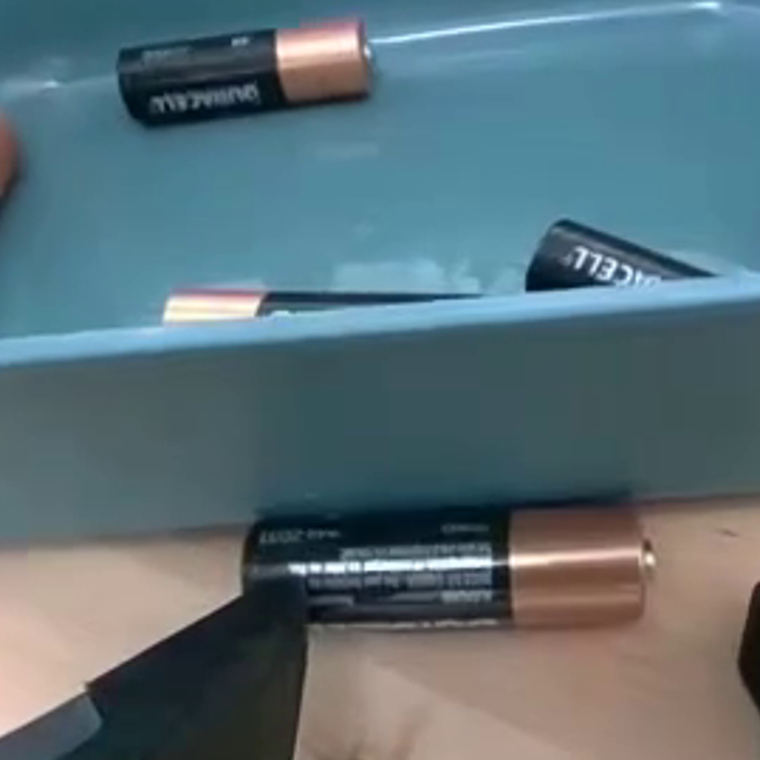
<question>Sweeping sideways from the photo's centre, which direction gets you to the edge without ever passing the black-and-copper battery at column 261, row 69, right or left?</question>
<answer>right</answer>
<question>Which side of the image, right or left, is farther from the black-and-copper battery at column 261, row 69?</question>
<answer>right</answer>
